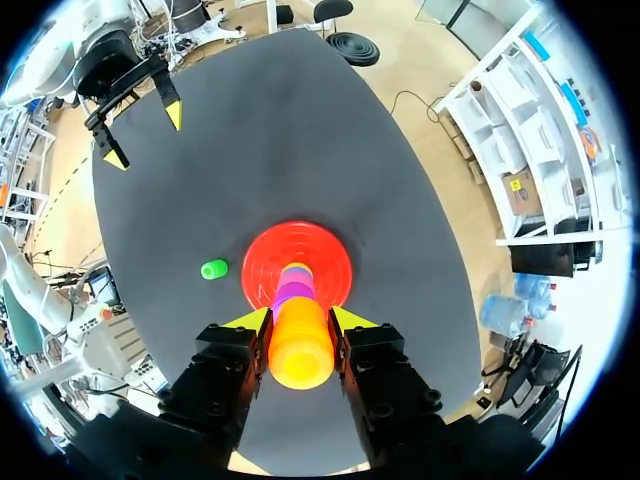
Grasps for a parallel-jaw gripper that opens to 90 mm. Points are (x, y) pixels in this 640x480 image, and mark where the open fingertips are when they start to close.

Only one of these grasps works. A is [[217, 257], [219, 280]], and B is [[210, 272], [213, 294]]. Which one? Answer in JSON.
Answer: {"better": "A", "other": "finger_hits_object"}

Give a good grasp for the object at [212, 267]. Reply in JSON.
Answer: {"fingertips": [[212, 255], [221, 283]]}

